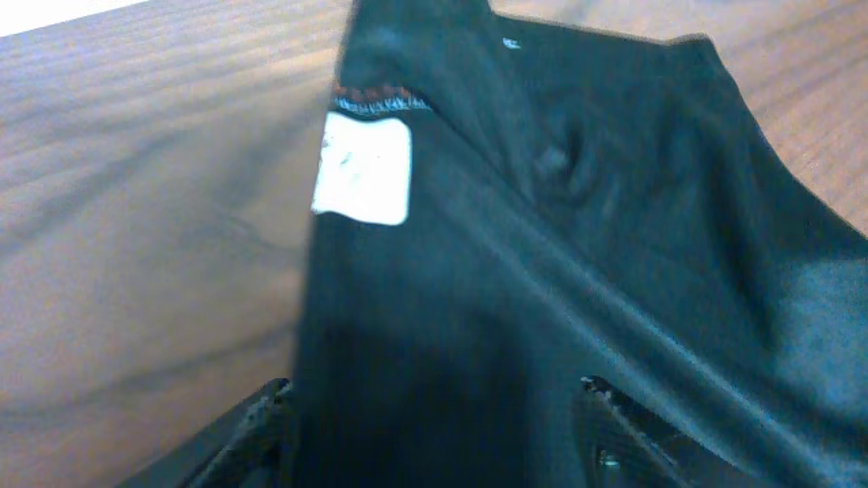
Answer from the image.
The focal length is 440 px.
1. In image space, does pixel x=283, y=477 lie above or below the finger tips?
below
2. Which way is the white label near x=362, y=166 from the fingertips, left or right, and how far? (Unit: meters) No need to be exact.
0.02 meters to the left
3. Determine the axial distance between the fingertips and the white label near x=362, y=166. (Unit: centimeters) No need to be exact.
6 centimeters
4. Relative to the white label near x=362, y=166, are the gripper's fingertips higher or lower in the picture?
lower
